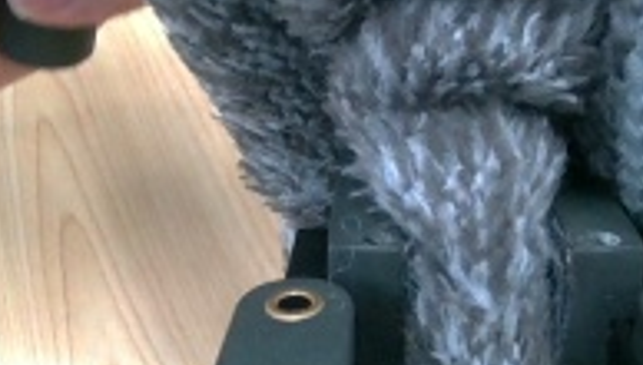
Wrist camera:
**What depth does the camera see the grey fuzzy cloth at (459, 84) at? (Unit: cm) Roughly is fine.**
8 centimeters

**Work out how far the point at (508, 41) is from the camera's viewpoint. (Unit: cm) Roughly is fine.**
7 centimeters

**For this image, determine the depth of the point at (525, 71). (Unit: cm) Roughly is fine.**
8 centimeters

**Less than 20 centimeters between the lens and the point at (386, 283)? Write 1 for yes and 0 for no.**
1

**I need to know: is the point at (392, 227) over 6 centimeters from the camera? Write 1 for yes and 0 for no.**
1

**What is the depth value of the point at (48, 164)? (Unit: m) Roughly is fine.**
0.27 meters

